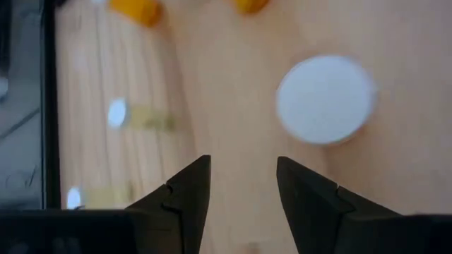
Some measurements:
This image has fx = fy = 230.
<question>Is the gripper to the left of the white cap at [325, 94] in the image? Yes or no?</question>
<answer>yes</answer>
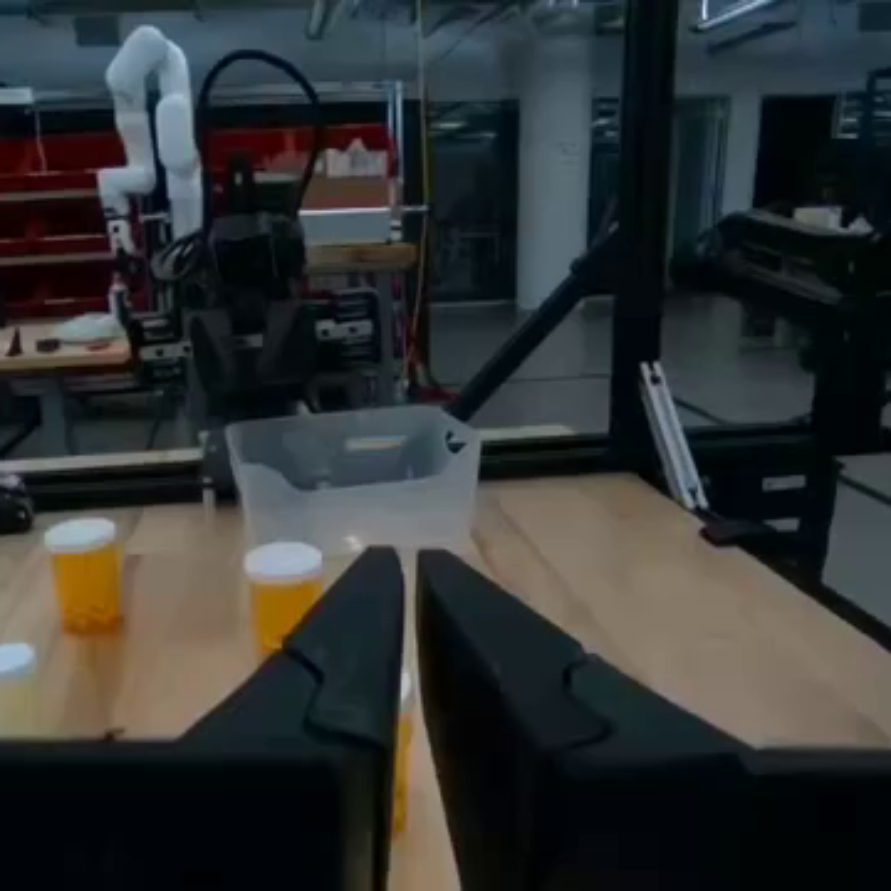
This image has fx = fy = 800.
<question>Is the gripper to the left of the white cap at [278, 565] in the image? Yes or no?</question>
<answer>no</answer>
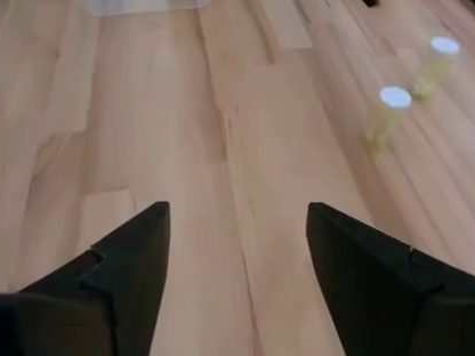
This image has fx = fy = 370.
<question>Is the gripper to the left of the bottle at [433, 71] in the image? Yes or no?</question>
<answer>yes</answer>
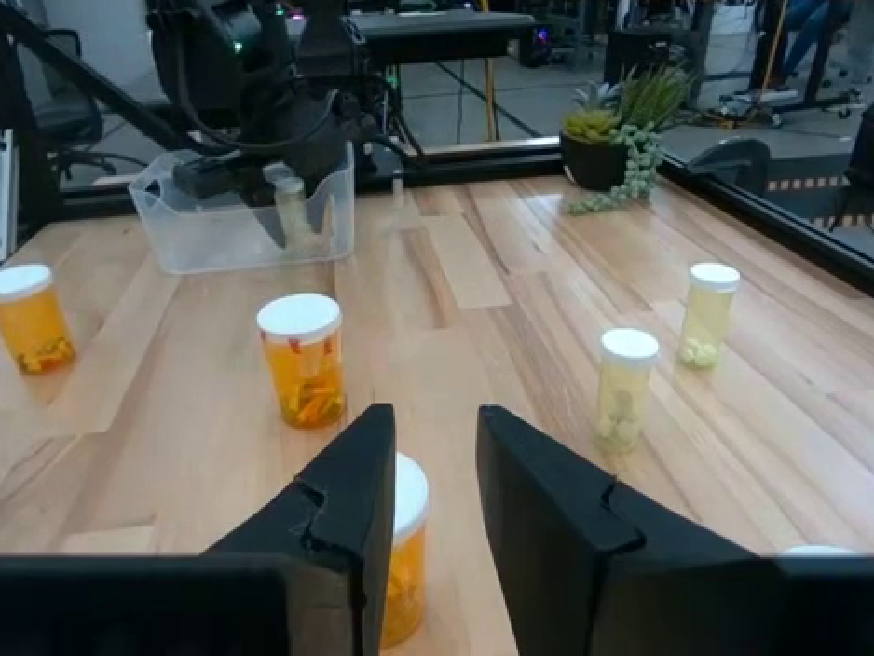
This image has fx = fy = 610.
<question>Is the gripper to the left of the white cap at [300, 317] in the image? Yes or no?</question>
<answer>no</answer>
